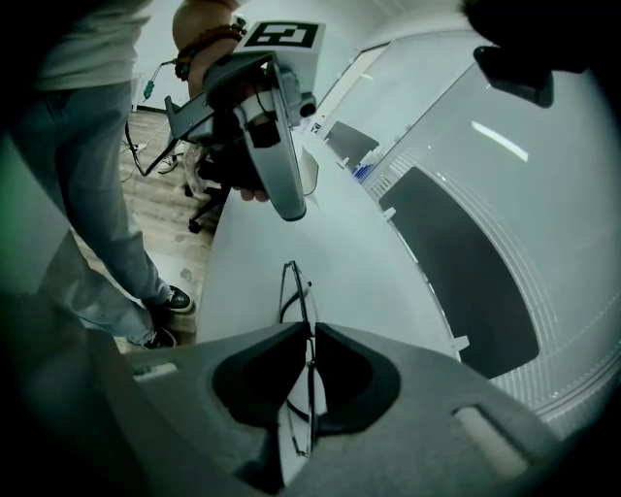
Question: Can you tell how far the white table at (359, 282) is from the camera? Answer in centimeters.
Answer: 25

Question: At what distance from the camera does the spot at (358, 190) appear? Answer in centimeters.
Answer: 64

Question: dist the office chair at (206, 209) to the white table at (359, 282)? Answer in centimeters.
Answer: 96

Question: Looking at this photo, would you say the spot at (201, 272) is nearer to the camera than the office chair at (206, 209)? Reply YES or NO.
Answer: YES.

Question: Could you work out the distance between the spot at (237, 307) and the spot at (358, 190)? Answer in centimeters.
Answer: 67

Question: Of the two, the spot at (237, 307) and the spot at (262, 123), which is closest to the camera?
Answer: spot at (262, 123)

